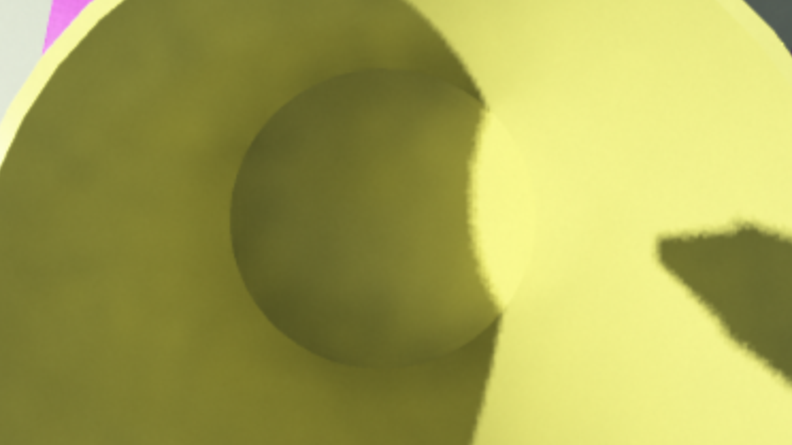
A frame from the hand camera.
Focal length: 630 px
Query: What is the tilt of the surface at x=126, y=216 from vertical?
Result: Approximately 8°
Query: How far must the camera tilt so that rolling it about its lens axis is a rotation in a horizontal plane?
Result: Approximately 11°
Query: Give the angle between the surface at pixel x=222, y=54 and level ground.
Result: Approximately 82°
